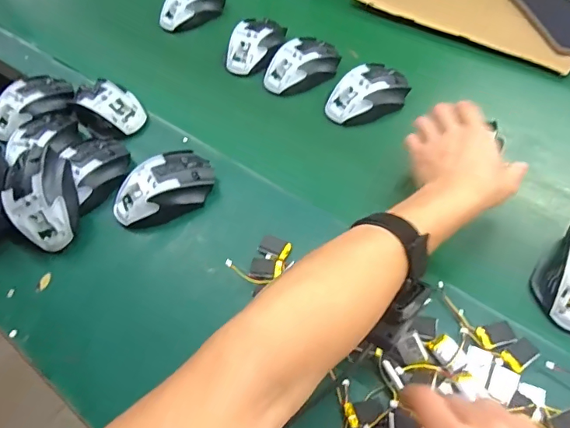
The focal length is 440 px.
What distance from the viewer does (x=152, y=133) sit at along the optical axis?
1.938 feet

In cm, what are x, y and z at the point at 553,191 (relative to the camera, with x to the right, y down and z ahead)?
(30.1, -2.5, 49.6)

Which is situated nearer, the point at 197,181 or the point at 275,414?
the point at 275,414

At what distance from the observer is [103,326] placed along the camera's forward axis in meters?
0.441

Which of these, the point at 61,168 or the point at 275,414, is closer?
the point at 275,414

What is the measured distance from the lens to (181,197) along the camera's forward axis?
0.501 metres

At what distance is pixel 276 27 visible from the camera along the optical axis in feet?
2.194

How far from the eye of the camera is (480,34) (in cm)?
64.9

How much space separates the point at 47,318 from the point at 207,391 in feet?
1.020

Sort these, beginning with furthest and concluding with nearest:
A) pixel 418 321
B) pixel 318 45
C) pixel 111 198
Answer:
pixel 318 45 > pixel 111 198 > pixel 418 321

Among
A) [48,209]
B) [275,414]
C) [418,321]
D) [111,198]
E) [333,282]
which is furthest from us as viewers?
[111,198]

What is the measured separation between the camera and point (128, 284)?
462 millimetres

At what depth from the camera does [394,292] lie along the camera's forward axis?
12.54 inches

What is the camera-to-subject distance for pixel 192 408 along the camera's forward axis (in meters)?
0.215

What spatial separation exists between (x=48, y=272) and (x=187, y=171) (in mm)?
187

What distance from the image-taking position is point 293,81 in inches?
23.94

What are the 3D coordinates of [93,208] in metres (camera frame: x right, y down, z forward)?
(-0.224, -0.007, 0.518)

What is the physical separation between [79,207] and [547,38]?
66.9cm

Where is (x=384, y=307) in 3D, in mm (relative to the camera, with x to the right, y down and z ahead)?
(71, 67, 314)

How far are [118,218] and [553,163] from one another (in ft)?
1.665

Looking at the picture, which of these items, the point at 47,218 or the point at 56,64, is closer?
the point at 47,218

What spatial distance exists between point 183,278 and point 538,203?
0.393 metres

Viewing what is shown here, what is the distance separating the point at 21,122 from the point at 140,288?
30.4cm
